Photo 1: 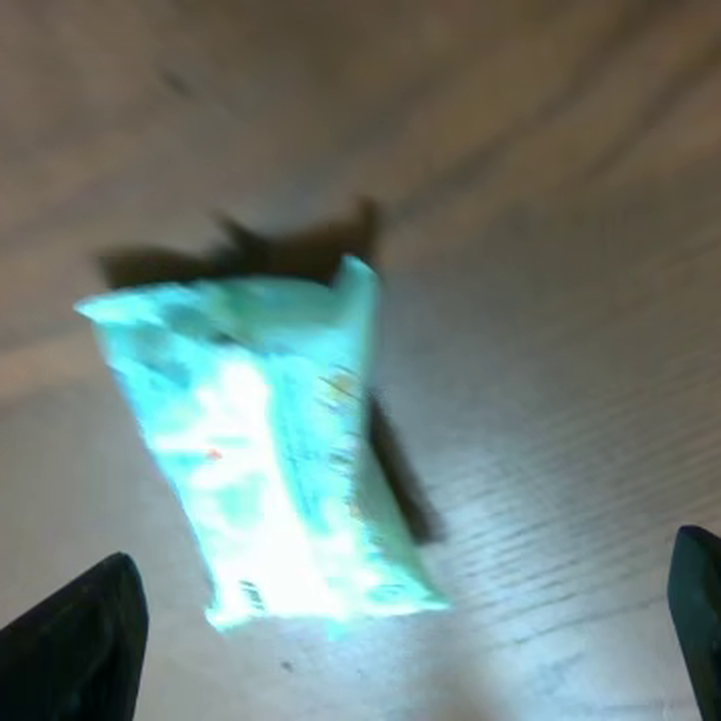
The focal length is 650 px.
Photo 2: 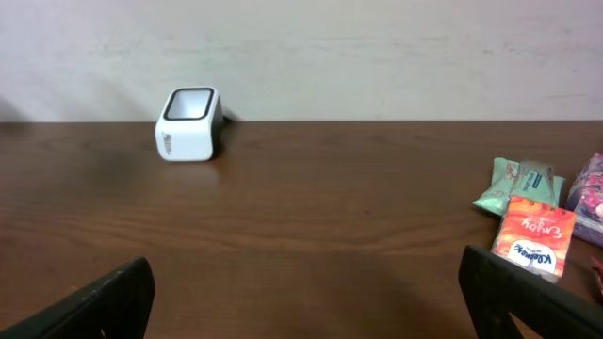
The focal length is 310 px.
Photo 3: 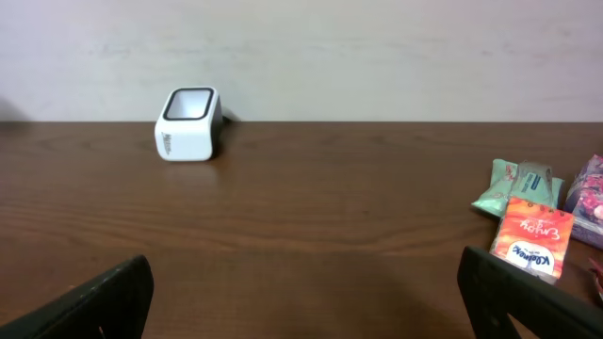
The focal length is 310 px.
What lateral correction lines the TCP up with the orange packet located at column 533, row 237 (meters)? 0.221 meters to the right.
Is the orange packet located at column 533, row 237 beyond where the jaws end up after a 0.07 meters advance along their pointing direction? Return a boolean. True
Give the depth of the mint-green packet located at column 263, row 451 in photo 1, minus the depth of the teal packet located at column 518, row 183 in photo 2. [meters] -0.161 meters.
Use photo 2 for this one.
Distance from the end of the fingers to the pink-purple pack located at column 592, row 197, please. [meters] 0.361 meters.
